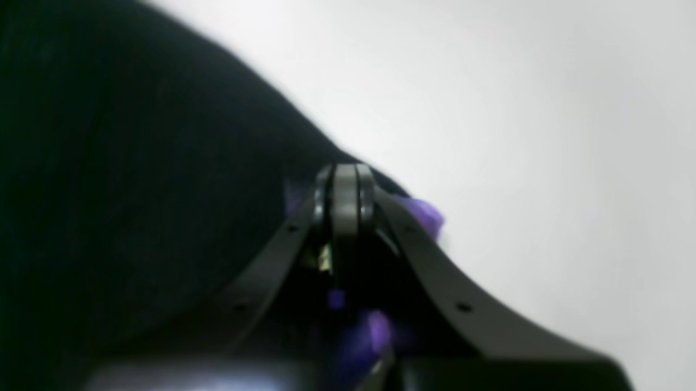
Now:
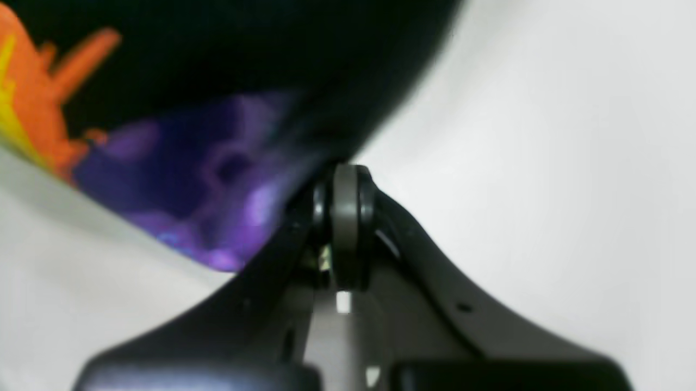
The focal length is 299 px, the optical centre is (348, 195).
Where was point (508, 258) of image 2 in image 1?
out of view
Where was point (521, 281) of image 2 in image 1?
out of view
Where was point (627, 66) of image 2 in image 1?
[577, 313]
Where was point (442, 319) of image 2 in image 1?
on the gripper
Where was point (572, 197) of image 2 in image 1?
out of view
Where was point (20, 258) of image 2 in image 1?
out of view
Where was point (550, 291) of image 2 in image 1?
out of view
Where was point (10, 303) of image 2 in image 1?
out of view
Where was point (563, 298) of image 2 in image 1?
out of view
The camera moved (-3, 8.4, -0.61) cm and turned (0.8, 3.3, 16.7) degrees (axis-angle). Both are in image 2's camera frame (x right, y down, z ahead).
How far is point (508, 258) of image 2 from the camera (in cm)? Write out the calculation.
In image 1: out of view, so can't triangulate
Depth ≈ 13.2 cm
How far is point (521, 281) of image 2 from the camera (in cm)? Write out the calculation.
In image 1: out of view, so can't triangulate
Depth ≈ 13.2 cm
